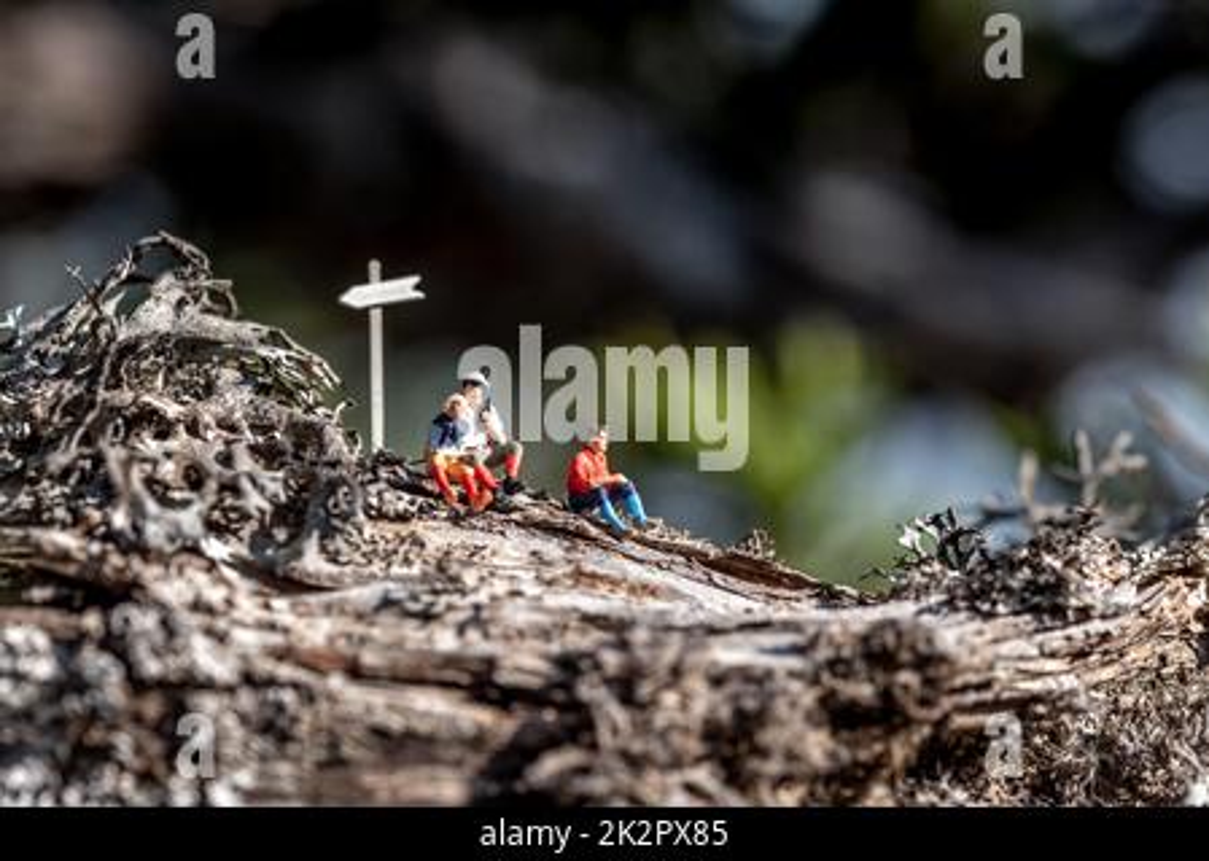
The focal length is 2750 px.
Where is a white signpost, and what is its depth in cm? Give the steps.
Position in the image: (375, 334)
Opposite edges: (372, 450), (381, 265)
Size in the image = √((381 − 372)² + (450 − 265)²) = 185 px
Actual size ≈ 2.1 cm
Depth = focal length × actual size / size in the image = 2750 × 2.1 / 185 = 31.2 cm
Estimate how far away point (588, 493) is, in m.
0.315
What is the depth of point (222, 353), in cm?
31.5
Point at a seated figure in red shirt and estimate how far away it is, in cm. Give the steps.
Position in the image: (601, 485)
Opposite edges: (580, 450), (626, 531)
Size in the image = √((626 − 580)² + (531 − 450)²) = 93 px
Actual size ≈ 1.1 cm
Depth = focal length × actual size / size in the image = 2750 × 1.1 / 93 = 32.5 cm
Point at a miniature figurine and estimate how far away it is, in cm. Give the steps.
Position in the image: (491, 434)
Opposite edges: (467, 375), (515, 493)
Size in the image = √((515 − 467)² + (493 − 375)²) = 127 px
Actual size ≈ 1.5 cm
Depth = focal length × actual size / size in the image = 2750 × 1.5 / 127 = 32.5 cm
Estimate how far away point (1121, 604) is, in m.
0.293
